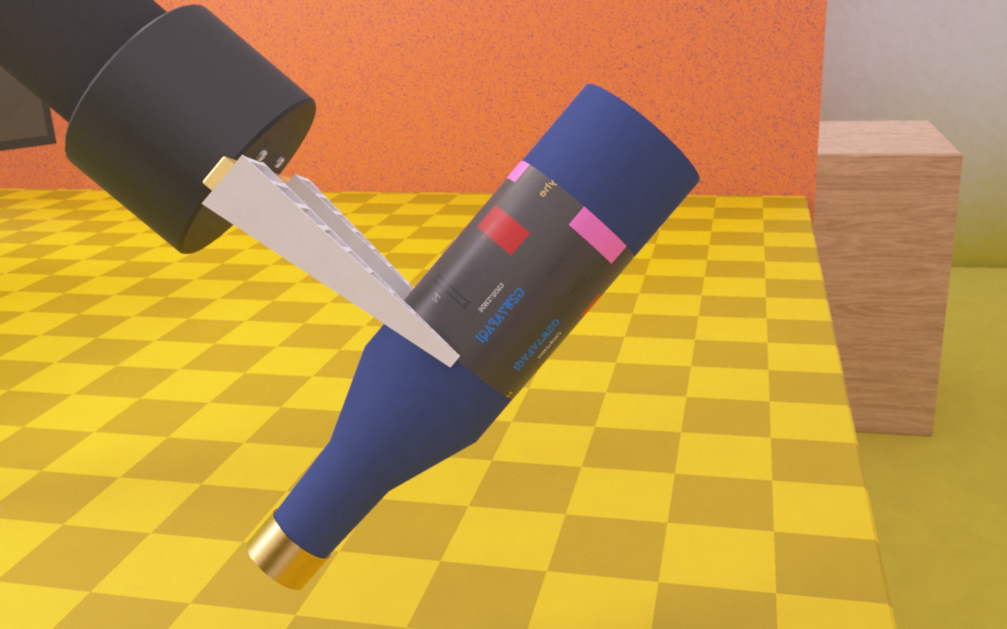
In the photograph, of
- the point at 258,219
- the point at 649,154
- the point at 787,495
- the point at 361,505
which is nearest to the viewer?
the point at 258,219

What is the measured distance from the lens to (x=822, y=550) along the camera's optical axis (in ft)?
1.649

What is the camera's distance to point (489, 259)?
0.382 m

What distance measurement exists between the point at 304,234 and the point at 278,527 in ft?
0.415

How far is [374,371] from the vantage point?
390 mm

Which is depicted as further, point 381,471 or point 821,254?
point 821,254

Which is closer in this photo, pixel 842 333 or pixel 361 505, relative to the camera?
pixel 361 505

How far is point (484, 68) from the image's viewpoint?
49.34 inches

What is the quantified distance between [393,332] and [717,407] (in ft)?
1.092

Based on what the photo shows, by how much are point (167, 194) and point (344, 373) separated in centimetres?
38.9

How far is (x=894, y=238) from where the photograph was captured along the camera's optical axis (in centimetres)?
206.5

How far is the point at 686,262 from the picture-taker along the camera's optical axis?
0.979 m

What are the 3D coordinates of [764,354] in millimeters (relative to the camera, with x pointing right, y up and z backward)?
(193, -30, -747)

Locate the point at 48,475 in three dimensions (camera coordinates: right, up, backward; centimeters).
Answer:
(-27.7, -9.8, -61.5)

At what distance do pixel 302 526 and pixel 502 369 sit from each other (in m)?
0.102

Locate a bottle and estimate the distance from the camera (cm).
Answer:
(485, 318), 38.0 cm

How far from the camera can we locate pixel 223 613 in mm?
474

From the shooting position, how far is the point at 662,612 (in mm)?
461
